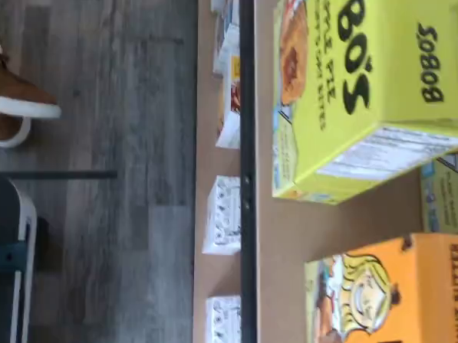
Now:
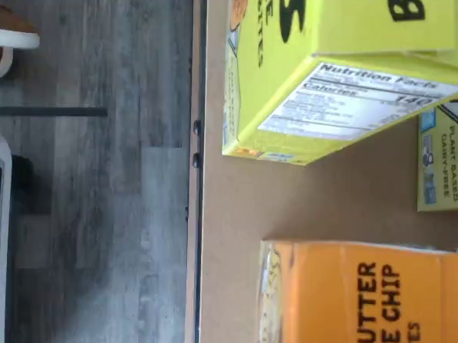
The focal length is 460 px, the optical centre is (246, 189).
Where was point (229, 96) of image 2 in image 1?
[281, 152]
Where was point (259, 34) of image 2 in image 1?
[320, 109]
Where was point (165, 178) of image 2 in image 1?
[170, 234]
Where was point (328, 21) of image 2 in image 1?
[387, 102]
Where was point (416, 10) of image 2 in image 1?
[438, 95]
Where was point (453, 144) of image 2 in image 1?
[449, 185]
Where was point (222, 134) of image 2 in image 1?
[271, 181]
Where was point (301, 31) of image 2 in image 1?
[366, 107]
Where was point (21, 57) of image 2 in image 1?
[37, 126]
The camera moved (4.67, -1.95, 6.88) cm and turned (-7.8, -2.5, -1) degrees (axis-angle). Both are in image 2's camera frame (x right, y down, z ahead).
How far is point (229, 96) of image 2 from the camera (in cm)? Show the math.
In image 1: (281, 152)
Lens distortion: small
With the camera's turn undone = (281, 152) rotated by (7.8, 2.5, 1) degrees = (303, 88)
Disparity in x = 303 - 229 = 74 px
Pixels from centre = 303 - 246 = 57 px
Depth = (focal length * move right - pixels from centre * move ahead) / disparity = (460 * 4.67 - 57 * 6.88) / 74 = (2148.2 - 392.16) / 74 = 1756.04 / 74 = 23.7 cm
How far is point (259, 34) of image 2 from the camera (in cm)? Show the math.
In image 1: (320, 109)
Lens distortion: small
With the camera's turn undone = (320, 109) rotated by (7.8, 2.5, 1) degrees = (346, 43)
Disparity in x = 346 - 259 = 87 px
Pixels from centre = 346 - 246 = 100 px
Depth = (focal length * move right - pixels from centre * move ahead) / disparity = (460 * 4.67 - 100 * 6.88) / 87 = (2148.2 - 688) / 87 = 1460.2 / 87 = 16.8 cm
